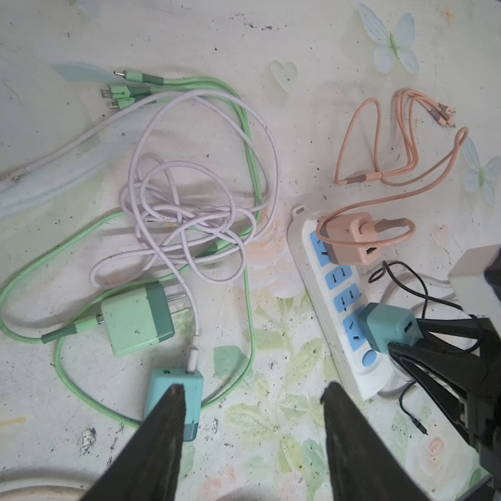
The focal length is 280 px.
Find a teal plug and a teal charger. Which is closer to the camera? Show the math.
Teal plug: at (387, 322), depth ≈ 25.0 cm
Teal charger: at (164, 376), depth ≈ 21.8 cm
Compare the depths: 21.8 < 25.0
Closer: teal charger
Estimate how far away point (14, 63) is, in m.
0.209
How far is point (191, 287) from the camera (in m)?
0.253
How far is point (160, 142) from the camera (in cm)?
24.9
